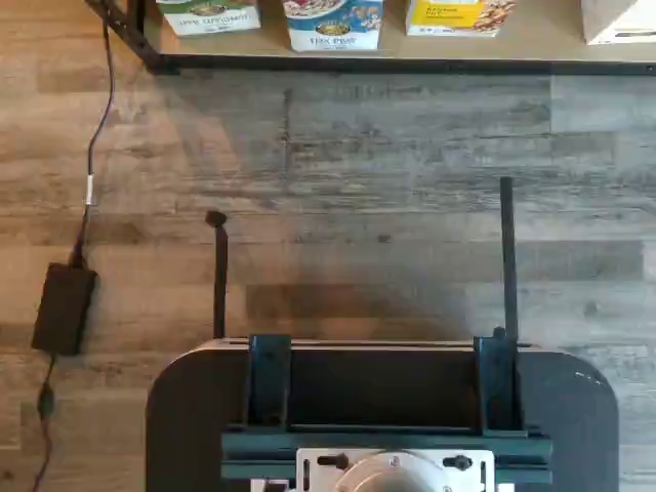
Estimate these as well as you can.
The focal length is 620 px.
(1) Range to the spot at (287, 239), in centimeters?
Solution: roughly 99.4 cm
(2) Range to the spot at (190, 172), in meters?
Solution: roughly 0.999 m
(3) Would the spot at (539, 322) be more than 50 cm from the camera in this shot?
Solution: yes
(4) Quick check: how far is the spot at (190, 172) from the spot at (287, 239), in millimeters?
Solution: roughly 191 mm
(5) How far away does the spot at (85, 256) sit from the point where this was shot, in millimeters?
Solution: roughly 1002 mm
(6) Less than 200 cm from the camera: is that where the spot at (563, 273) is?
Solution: yes
